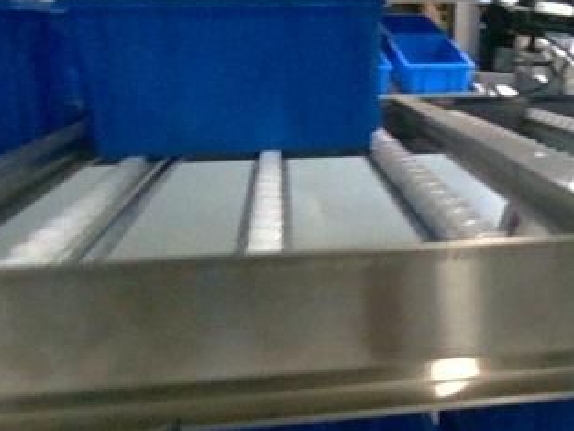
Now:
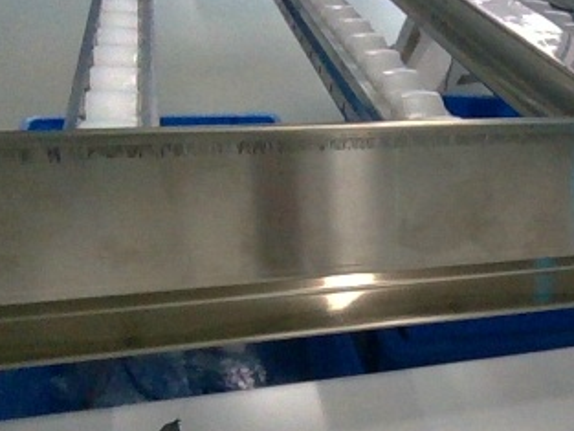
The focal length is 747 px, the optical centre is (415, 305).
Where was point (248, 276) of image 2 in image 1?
[358, 361]
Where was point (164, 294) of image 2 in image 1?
[297, 375]
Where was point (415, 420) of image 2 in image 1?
out of view
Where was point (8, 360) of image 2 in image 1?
[187, 426]
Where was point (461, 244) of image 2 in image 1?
[521, 336]
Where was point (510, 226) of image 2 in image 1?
[559, 321]
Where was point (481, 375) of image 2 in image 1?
out of view
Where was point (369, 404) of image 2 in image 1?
out of view
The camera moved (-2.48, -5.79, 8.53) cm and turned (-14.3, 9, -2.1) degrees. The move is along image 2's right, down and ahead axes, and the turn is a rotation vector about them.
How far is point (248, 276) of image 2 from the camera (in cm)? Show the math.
In image 1: (358, 361)
Lens distortion: small
With the camera's turn undone = (358, 361) rotated by (14.3, -9, 2.1) degrees = (237, 167)
Disparity in y = 167 - 276 = -109 px
Pixels from centre = 167 - 305 = -138 px
Depth = (focal length * move down - pixels from centre * move ahead) / disparity = (747 * (-5.79) - (-138) * 8.53) / (-109) = (-4325.13 - (-1177.14)) / (-109) = -3147.99 / (-109) = 28.9 cm
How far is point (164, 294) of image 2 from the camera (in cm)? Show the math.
In image 1: (297, 375)
Lens distortion: small
With the camera's turn undone = (297, 375) rotated by (14.3, -9, 2.1) degrees = (171, 179)
Disparity in y = 179 - 294 = -115 px
Pixels from centre = 179 - 305 = -126 px
Depth = (focal length * move down - pixels from centre * move ahead) / disparity = (747 * (-5.79) - (-126) * 8.53) / (-115) = (-4325.13 - (-1074.78)) / (-115) = -3250.35 / (-115) = 28.3 cm
